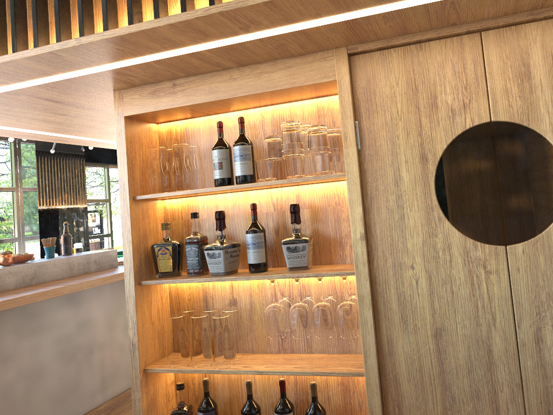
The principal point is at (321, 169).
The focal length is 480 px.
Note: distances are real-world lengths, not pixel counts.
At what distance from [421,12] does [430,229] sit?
76 cm

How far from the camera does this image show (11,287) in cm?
320

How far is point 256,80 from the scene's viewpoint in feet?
6.48

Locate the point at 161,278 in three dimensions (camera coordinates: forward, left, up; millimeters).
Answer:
(2165, 724, -494)

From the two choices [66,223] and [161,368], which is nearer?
[161,368]

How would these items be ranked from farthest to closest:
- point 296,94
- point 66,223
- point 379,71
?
point 66,223 → point 296,94 → point 379,71

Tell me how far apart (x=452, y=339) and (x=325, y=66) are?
1.13 meters

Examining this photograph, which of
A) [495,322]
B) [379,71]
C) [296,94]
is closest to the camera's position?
[495,322]

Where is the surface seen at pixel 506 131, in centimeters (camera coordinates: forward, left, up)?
(171, -66, 14)

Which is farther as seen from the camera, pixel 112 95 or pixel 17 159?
pixel 17 159

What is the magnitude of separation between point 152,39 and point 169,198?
35.7 inches

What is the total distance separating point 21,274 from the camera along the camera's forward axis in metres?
3.28

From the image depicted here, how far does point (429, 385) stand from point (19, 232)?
802 centimetres

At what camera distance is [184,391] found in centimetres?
229

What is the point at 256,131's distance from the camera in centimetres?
223

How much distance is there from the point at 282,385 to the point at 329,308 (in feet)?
1.42

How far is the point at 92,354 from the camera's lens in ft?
12.4

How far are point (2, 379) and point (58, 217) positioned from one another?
5548mm

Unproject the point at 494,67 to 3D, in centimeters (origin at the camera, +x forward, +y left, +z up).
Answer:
(172, -62, 36)

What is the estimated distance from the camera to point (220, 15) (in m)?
1.46

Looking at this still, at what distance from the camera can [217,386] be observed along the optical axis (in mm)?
2236

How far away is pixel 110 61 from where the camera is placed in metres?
1.78

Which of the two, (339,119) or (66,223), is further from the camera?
(66,223)
